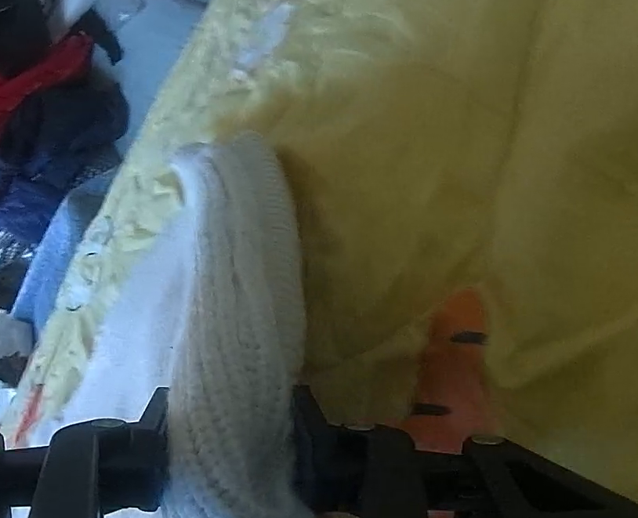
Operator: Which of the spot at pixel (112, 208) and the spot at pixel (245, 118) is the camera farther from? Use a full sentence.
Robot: Given the spot at pixel (112, 208) and the spot at pixel (245, 118), the farther one from the lens is the spot at pixel (112, 208).
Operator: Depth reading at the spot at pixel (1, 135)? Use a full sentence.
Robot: Looking through the camera, the spot at pixel (1, 135) is about 135.0 cm away.
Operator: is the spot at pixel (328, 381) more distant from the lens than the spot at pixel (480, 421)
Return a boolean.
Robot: True
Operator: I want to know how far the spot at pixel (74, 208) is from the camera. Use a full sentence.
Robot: From the viewpoint of this photo, the spot at pixel (74, 208) is 71.3 cm away.
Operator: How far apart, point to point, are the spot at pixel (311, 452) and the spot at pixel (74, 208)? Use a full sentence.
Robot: The distance of the spot at pixel (311, 452) from the spot at pixel (74, 208) is about 70.0 cm.
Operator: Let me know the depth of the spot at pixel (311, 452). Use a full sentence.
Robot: In camera coordinates, the spot at pixel (311, 452) has a depth of 9.6 cm.
